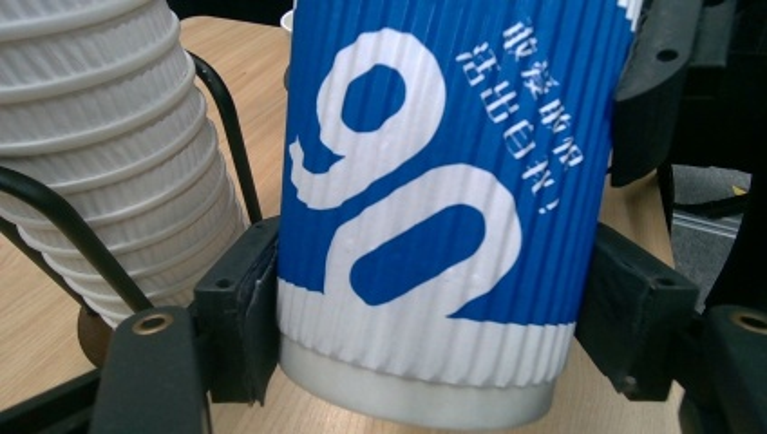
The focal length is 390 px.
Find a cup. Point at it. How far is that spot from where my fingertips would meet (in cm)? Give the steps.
Where the fingertips would meet: at (417, 243), depth ≈ 11.4 cm
Cup: at (451, 96), depth ≈ 5.6 cm
Forward = object depth - fingertip depth = 5.6 - 11.4 = -5.8 cm
Right of the fingertips ≈ 0.0 cm
Down from the fingertips ≈ -2.5 cm
Total distance = √(forward² + right² + down²) = √((-5.8)² + 0.0² + (-2.5)²) = 6.3 cm
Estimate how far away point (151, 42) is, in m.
0.117
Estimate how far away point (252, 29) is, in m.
0.528
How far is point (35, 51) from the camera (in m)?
0.096
